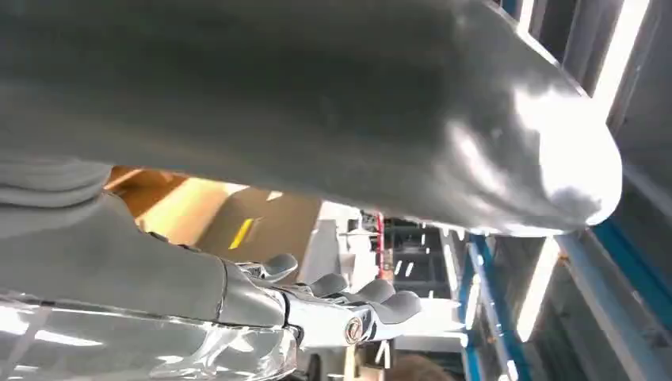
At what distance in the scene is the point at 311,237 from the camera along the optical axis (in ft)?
1.516

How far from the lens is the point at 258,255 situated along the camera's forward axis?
47.3cm
